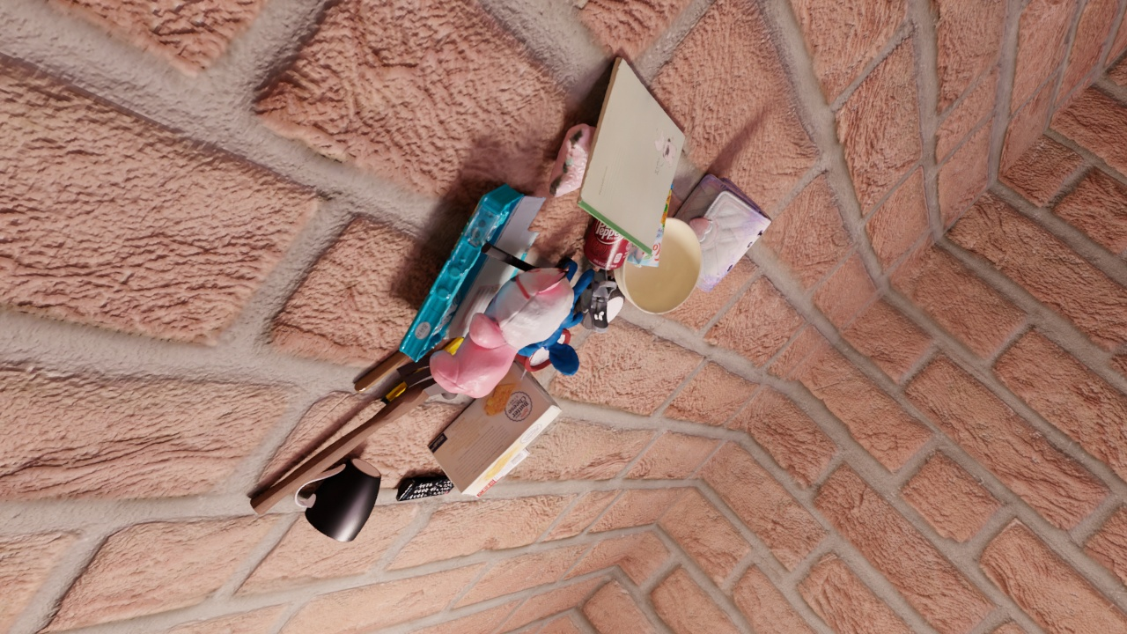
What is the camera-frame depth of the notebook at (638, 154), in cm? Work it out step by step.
Opposite edges: (617, 57), (649, 252)
Real size parallel to the image plane ≈ 25.4 cm
Size in pixels = √((649 - 617)² + (252 - 57)²) = 198 px
Focal length ≈ 810 px
Depth = focal length × real size / size in pixels = 810 × 25.4 / 198 = 103.9 cm
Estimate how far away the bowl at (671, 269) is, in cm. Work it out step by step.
Opposite edges: (695, 233), (627, 301)
Real size parallel to the image plane ≈ 15.1 cm
Size in pixels = √((695 - 627)² + (301 - 233)²) = 96 px
Depth = focal length × real size / size in pixels = 810 × 15.1 / 96 = 127.4 cm
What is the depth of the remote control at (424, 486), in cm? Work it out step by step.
Opposite edges: (396, 495), (453, 485)
Real size parallel to the image plane ≈ 10.2 cm
Size in pixels = √((453 - 396)² + (495 - 485)²) = 58 px
Depth = focal length × real size / size in pixels = 810 × 10.2 / 58 = 142.4 cm
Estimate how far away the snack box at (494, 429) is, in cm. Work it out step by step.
Opposite edges: (446, 476), (542, 387)
Real size parallel to the image plane ≈ 21.3 cm
Size in pixels = √((542 - 446)² + (476 - 387)²) = 131 px
Depth = focal length × real size / size in pixels = 810 × 21.3 / 131 = 131.7 cm
